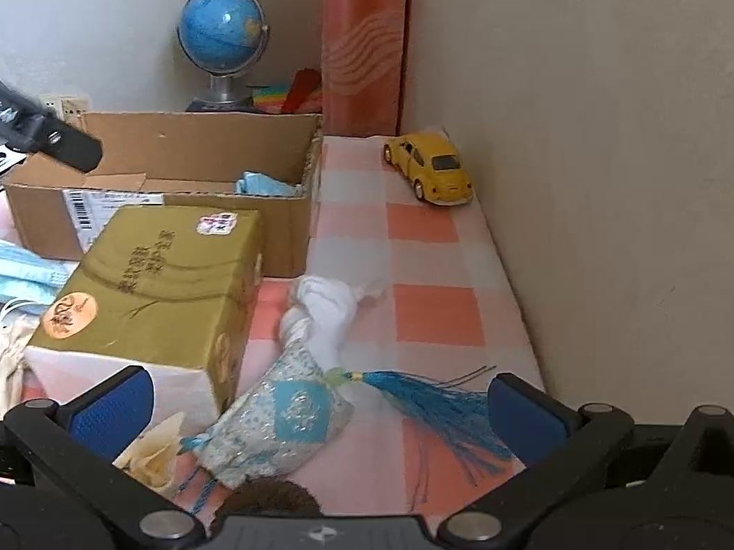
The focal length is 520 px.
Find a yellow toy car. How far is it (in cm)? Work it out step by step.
Position in the image: (427, 158)
Edges: (411, 185), (454, 147)
Size in the image = √((454 − 411)² + (185 − 147)²) = 57 px
Actual size ≈ 5.2 cm
Distance = focal length × actual size / size in the image = 520 × 5.2 / 57 = 47.4 cm
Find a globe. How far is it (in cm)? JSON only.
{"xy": [221, 31], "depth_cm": 105.0}
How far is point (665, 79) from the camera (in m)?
0.172
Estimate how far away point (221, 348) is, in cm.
23.1
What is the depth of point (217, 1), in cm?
103.3
